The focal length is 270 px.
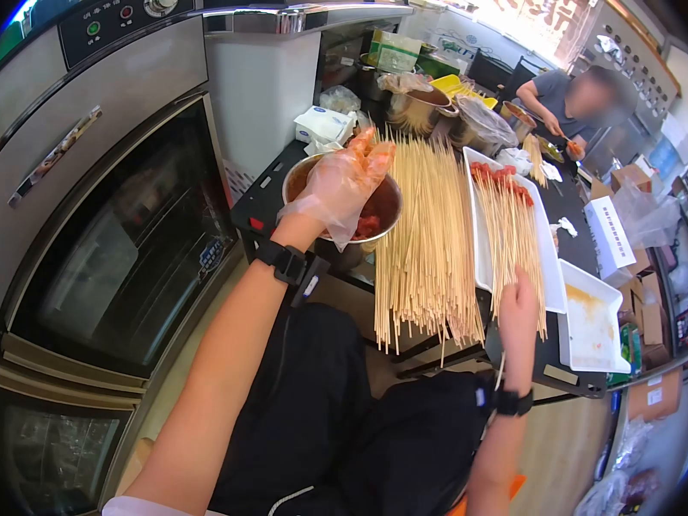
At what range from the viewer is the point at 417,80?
1.649 feet

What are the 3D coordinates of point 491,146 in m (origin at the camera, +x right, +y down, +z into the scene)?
(0.405, -0.306, 0.601)

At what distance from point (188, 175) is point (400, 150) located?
54.9 centimetres

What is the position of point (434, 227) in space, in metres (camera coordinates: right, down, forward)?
(0.162, -0.055, 0.452)

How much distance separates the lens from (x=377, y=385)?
695 millimetres

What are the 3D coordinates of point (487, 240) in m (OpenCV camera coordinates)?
(0.285, -0.034, 0.472)

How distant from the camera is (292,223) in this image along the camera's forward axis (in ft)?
0.874

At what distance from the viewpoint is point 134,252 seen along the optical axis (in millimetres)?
426

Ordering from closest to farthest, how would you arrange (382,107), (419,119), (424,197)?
1. (424,197)
2. (419,119)
3. (382,107)

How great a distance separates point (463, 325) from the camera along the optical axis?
37.0 cm

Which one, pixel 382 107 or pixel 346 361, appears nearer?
pixel 346 361

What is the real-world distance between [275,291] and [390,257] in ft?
0.702

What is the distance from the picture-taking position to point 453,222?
1.533ft

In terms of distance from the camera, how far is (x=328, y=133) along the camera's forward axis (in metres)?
0.493

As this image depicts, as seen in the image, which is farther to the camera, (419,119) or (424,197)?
(419,119)

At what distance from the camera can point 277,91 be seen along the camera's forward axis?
417 mm

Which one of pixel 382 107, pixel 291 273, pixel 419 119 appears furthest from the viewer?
pixel 382 107

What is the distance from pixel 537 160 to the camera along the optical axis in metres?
0.736

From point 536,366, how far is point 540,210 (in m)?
0.377

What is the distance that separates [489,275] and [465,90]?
34.04 inches

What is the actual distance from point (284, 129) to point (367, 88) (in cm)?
38.9

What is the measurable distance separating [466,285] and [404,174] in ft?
0.828

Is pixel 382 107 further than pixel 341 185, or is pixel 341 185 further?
pixel 382 107
